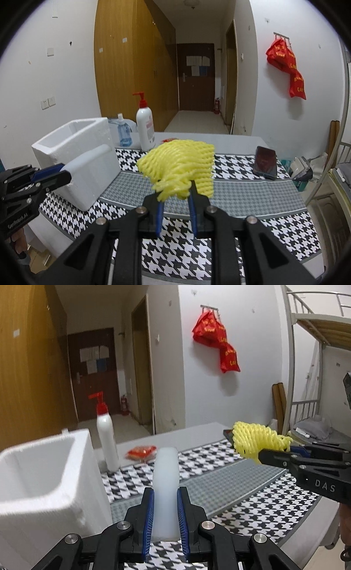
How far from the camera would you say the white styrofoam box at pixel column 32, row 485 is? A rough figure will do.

approximately 8 inches

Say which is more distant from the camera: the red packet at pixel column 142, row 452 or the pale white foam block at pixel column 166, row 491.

the red packet

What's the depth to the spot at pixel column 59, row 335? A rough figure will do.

approximately 84 inches

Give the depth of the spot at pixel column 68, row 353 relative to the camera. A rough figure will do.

approximately 116 inches

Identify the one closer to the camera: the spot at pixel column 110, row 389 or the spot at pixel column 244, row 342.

the spot at pixel column 244, row 342

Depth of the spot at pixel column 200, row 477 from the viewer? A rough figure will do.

approximately 15 inches

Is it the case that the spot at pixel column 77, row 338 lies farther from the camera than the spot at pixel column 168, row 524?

yes

